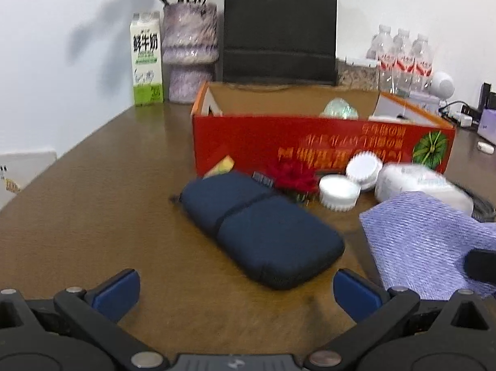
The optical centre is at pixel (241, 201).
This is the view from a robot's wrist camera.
Give the 3D coordinates of the red fabric flower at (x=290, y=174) relative to the camera origin, in cm, with the axis convention x right, y down, z forward. Answer: [5.0, -2.0, 28.2]
